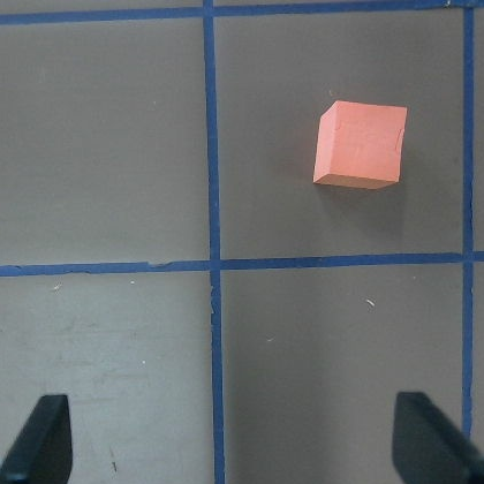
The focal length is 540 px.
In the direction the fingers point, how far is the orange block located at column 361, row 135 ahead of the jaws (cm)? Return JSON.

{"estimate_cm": 31.7}

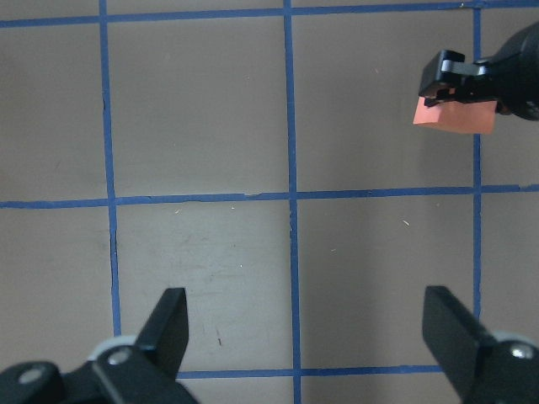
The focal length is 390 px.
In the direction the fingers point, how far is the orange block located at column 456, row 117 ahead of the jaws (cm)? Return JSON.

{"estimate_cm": 25.3}

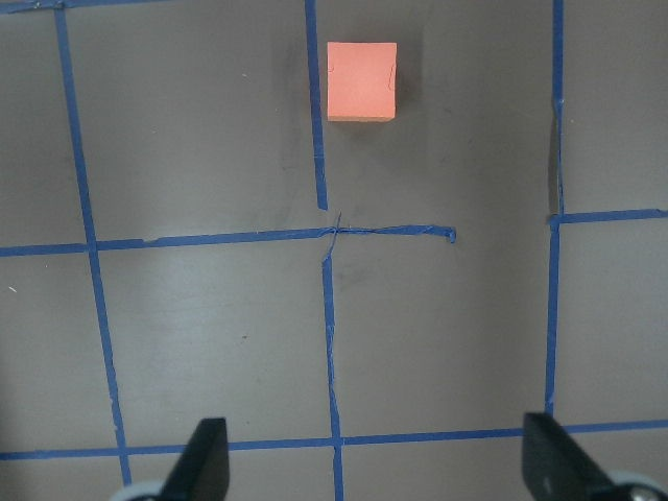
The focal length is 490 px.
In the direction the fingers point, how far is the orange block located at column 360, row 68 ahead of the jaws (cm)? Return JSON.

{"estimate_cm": 27.8}

